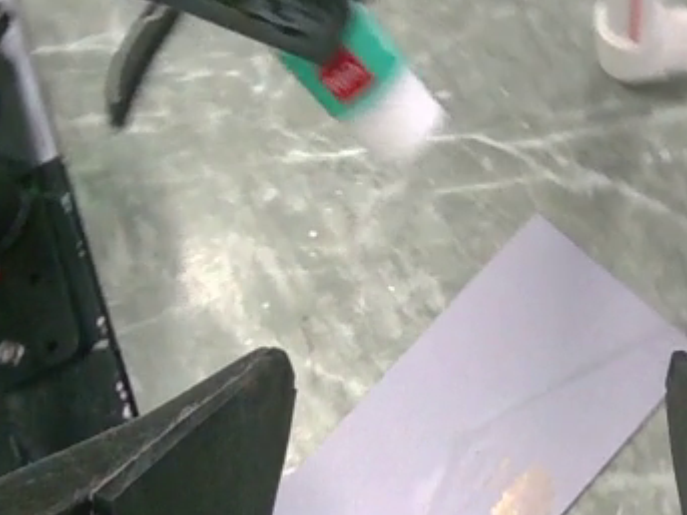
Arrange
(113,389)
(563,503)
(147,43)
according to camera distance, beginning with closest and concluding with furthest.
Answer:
(563,503) < (113,389) < (147,43)

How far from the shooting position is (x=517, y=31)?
46.9cm

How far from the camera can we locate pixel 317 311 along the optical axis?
0.461 m

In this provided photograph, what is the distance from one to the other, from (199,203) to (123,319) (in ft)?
0.241

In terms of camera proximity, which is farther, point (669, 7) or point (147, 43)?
point (147, 43)

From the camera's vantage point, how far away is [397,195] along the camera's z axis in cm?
46.5

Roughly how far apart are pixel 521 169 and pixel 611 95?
0.205 feet

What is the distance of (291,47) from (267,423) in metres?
0.066

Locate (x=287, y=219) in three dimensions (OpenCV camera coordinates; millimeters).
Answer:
(-28, -20, 480)

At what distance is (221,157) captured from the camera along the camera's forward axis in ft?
1.648

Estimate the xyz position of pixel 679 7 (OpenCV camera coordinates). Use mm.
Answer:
(181, -136, 445)

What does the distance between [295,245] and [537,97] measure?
5.96 inches

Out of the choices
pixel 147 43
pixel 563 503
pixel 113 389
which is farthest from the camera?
pixel 147 43

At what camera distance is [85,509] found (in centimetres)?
8.7

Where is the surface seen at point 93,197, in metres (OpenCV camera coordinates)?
(-0.135, -0.034, 0.519)

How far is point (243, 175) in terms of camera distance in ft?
1.624

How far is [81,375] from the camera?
488mm

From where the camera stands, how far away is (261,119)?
0.501 meters

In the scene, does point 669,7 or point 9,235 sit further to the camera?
point 9,235

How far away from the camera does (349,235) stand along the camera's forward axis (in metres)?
0.467

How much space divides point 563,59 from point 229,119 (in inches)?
7.44

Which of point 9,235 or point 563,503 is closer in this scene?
point 563,503

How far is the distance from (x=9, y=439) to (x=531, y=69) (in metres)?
0.335
